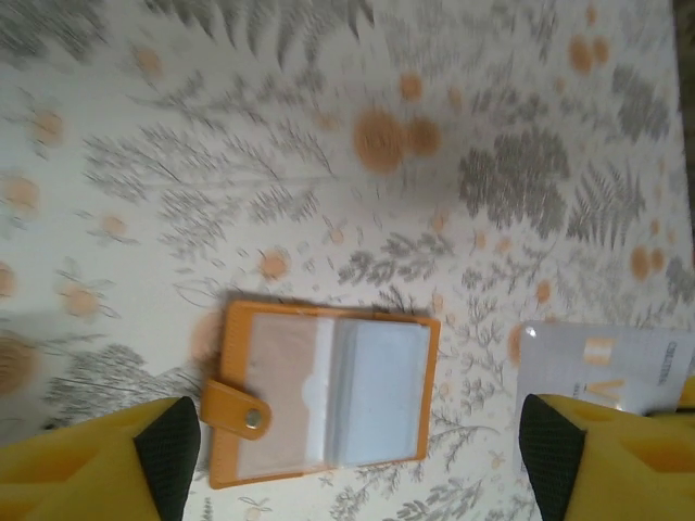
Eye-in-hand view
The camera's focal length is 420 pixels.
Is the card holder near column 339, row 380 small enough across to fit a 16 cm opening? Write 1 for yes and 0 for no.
1
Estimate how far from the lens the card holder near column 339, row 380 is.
It's 27.4 cm away.
